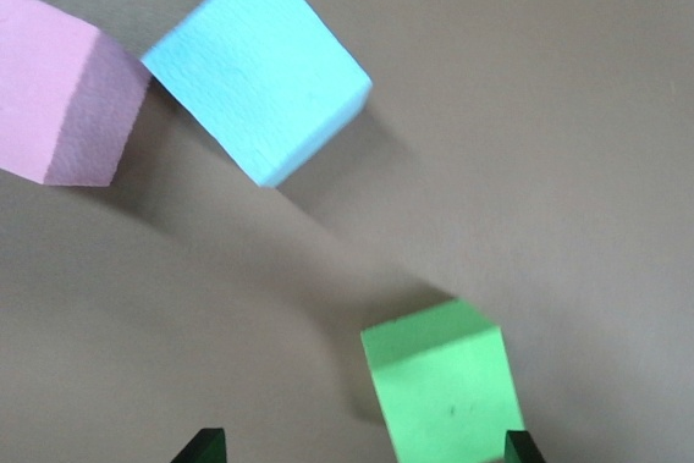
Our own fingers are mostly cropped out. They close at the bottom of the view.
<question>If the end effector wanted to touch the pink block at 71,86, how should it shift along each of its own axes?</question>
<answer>10.4 cm left, 12.9 cm up, 1.2 cm forward</answer>
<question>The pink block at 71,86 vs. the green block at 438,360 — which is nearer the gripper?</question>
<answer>green block</answer>
